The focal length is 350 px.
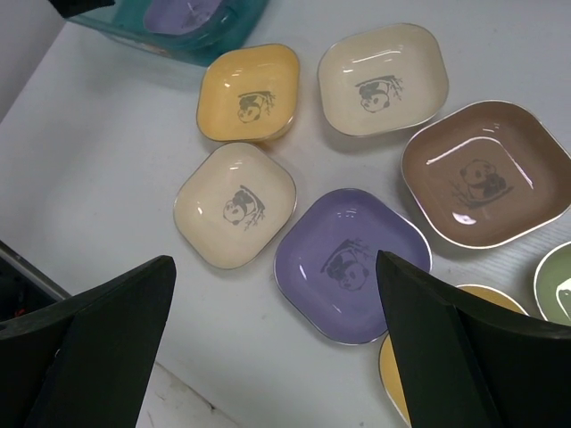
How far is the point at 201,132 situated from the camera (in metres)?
0.467

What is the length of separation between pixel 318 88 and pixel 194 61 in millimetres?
200

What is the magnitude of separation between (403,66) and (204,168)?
28.7 centimetres

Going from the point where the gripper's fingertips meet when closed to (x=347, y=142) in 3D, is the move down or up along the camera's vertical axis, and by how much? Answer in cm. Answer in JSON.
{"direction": "up", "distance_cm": 11.1}

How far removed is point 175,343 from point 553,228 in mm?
436

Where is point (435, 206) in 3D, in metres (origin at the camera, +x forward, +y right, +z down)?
(0.380, 0.161, -0.011)

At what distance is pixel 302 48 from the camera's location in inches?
19.58

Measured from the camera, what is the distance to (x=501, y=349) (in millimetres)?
63

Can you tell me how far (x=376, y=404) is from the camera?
1.149 feet

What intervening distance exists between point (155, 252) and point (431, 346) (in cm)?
43.9

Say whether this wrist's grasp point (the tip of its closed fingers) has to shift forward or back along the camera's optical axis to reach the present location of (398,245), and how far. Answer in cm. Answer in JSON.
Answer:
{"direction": "forward", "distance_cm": 23.3}

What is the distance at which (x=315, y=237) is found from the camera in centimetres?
40.7

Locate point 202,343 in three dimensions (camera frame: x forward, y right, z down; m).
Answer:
(0.420, -0.101, 0.152)

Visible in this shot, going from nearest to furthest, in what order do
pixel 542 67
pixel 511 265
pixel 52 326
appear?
1. pixel 52 326
2. pixel 511 265
3. pixel 542 67

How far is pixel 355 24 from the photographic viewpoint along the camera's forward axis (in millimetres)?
483

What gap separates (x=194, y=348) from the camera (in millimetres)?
422

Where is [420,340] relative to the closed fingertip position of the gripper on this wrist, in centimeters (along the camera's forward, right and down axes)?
(-4.8, 4.4, 1.7)

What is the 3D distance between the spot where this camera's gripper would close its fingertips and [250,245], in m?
0.291

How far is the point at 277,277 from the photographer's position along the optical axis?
382 millimetres

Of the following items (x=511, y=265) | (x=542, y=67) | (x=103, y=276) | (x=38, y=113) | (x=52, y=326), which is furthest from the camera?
(x=38, y=113)

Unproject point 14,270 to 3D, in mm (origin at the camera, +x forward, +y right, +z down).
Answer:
(535, -418, 83)

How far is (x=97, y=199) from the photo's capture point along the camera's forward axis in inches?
20.96

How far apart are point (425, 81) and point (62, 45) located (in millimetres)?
666

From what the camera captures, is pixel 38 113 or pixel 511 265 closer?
pixel 511 265

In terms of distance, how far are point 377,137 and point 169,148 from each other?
29.8 centimetres

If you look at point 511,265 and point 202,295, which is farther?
point 202,295

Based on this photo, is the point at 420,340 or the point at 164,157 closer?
the point at 420,340
